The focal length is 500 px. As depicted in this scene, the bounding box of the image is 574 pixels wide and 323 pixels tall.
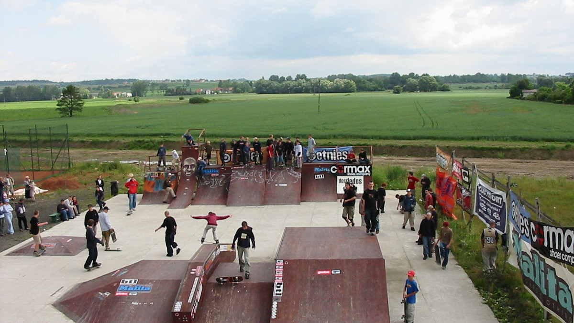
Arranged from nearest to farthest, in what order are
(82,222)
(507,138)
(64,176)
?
1. (82,222)
2. (64,176)
3. (507,138)

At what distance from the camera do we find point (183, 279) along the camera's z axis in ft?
37.9

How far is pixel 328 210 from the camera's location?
68.7 ft

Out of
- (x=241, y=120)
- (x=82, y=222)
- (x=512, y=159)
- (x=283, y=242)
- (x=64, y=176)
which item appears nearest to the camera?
(x=283, y=242)

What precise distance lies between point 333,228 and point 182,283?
192 inches

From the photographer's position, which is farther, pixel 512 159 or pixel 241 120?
pixel 241 120

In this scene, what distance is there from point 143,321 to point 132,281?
128 centimetres

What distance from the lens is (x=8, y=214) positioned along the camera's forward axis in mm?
18766

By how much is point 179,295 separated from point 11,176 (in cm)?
2237

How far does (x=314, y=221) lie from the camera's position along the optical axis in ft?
63.4

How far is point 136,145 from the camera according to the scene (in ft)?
169

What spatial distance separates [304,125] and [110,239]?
156 ft

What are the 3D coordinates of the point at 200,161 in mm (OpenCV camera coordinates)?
(-4049, -11, 23656)

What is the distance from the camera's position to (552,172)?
33375mm

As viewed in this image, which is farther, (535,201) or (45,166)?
(45,166)

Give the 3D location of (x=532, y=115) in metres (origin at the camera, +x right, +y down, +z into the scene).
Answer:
(31.38, -5.84, 64.44)

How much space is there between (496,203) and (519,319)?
365cm

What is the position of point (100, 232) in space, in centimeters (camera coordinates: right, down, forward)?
(-708, 272, 1916)

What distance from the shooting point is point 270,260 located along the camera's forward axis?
15.2 metres

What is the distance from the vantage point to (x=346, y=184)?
649 inches

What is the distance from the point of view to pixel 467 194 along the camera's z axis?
1733cm

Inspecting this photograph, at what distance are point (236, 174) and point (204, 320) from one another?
42.9ft
